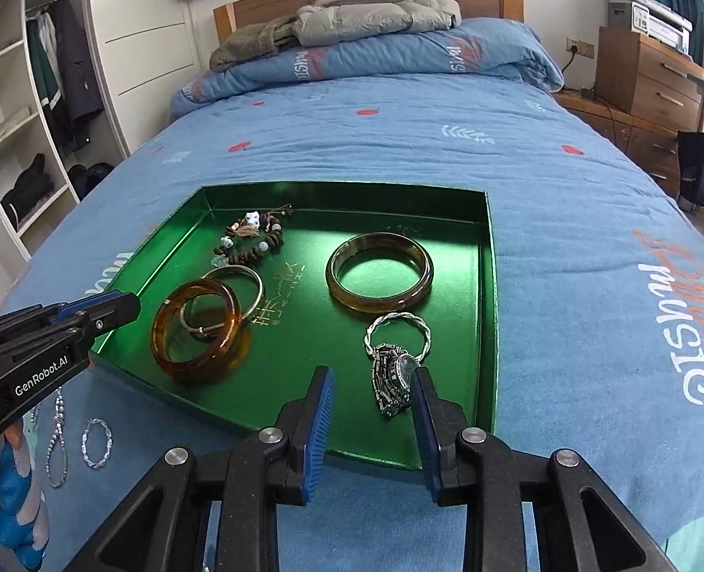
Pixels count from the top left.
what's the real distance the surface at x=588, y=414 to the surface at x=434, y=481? 13.8 centimeters
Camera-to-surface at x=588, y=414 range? 13.2 centimeters
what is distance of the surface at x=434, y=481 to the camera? 6.1 centimeters
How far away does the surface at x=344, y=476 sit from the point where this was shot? 13.7 centimeters
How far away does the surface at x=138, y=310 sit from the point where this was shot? 17.5 centimeters
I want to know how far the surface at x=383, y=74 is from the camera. 92.0 centimeters
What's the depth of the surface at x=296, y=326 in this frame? 20.7 centimeters
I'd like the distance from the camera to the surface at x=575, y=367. 15.5 centimeters
